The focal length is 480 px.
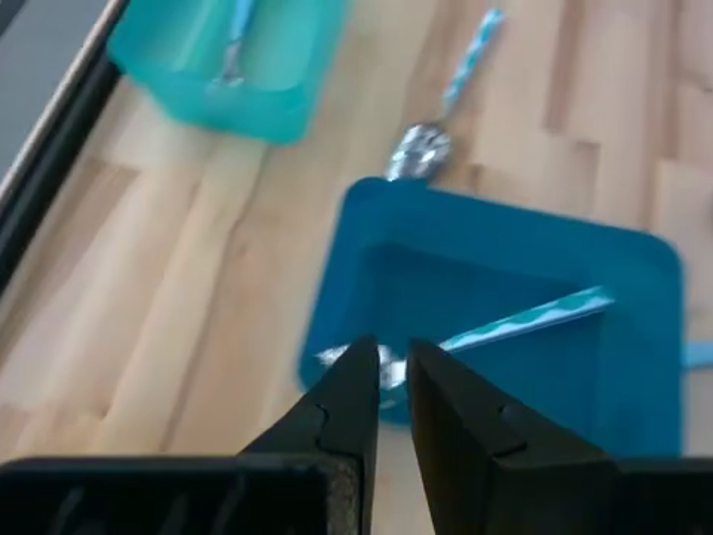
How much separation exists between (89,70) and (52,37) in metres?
1.400

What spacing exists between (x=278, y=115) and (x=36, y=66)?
1.476 m

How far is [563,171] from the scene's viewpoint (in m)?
0.346

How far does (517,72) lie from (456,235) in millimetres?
165

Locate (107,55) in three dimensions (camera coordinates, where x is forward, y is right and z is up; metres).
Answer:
(0.350, -0.183, 0.156)

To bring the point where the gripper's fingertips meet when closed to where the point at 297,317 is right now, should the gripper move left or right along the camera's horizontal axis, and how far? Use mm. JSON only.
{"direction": "left", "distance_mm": 46}

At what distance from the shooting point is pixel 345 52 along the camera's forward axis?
0.376m

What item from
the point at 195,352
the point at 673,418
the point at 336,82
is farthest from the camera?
the point at 336,82

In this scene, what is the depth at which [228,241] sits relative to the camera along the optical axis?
321mm

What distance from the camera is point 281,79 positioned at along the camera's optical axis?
365mm

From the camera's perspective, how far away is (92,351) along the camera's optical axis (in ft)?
0.964

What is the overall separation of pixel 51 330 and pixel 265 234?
147mm

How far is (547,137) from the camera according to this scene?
1.166 feet

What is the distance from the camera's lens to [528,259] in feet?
0.994

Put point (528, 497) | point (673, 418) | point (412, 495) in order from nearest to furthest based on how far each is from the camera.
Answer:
1. point (528, 497)
2. point (673, 418)
3. point (412, 495)

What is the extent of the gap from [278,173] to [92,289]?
14.4 centimetres

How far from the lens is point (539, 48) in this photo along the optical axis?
1.255 ft

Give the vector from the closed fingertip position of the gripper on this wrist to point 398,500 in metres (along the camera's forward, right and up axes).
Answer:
(0.162, 0.016, -0.112)

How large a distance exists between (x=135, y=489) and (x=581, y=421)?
304 millimetres

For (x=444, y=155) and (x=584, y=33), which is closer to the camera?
(x=444, y=155)

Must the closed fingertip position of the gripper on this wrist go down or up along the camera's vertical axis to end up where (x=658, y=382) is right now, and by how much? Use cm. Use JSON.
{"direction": "down", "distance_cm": 3.9}

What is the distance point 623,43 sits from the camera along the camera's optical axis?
38.7 centimetres

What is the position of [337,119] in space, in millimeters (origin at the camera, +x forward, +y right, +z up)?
(355, -14, 109)

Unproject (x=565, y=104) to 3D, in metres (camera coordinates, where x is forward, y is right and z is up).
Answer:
(0.365, 0.158, 0.123)

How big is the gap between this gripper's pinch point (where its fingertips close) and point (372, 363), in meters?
0.021

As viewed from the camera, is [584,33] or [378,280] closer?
[378,280]

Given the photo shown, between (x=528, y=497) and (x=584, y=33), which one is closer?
(x=528, y=497)
